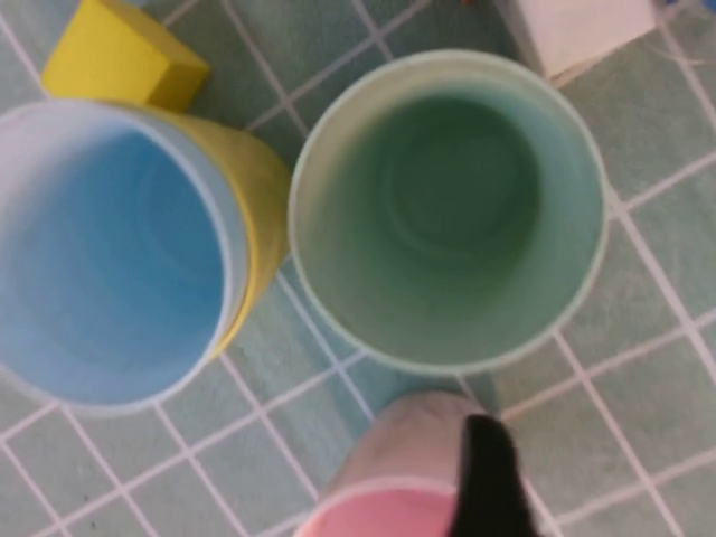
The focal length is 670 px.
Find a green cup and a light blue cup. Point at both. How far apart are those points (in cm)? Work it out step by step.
Green cup: pixel (449, 212), depth ≈ 25.4 cm
Light blue cup: pixel (123, 235), depth ≈ 23.8 cm
Gap across the image ≈ 11.7 cm
Depth gap = 25.4 − 23.8 = 1.6 cm
Distance = √(gap across the image² + depth gap²) = √(11.7² + 1.6²) = 11.8 cm
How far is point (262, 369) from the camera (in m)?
0.283
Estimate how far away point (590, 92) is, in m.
0.248
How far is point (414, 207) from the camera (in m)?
0.256
